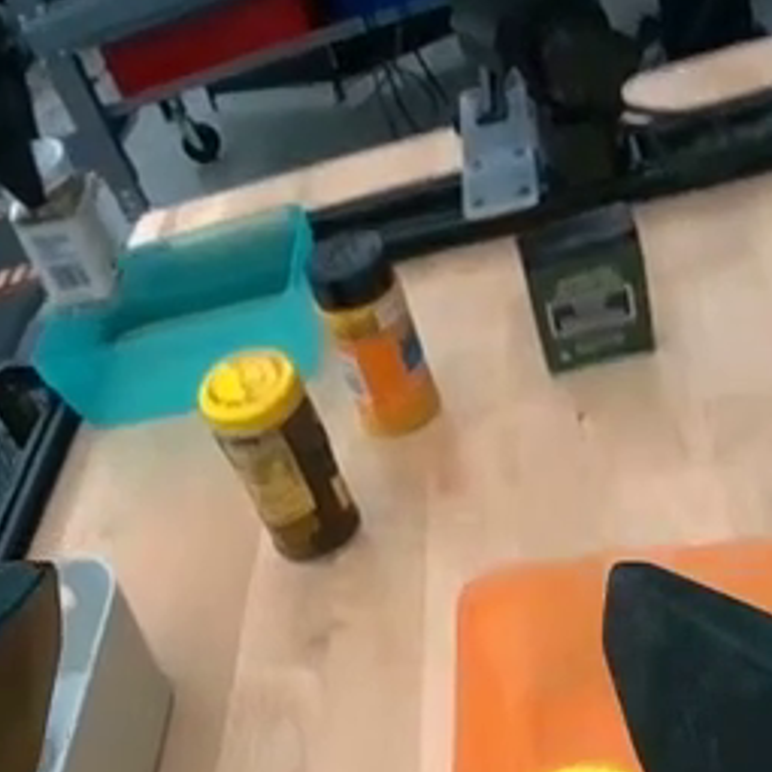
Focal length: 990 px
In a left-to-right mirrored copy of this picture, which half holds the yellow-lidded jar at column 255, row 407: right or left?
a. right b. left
a
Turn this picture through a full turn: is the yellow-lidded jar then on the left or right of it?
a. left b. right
a
